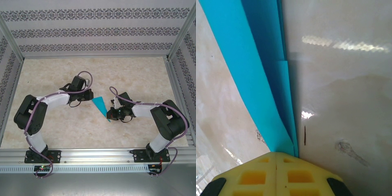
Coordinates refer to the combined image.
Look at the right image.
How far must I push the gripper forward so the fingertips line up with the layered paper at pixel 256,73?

Still 0.6cm.

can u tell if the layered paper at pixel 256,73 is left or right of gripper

The answer is left.

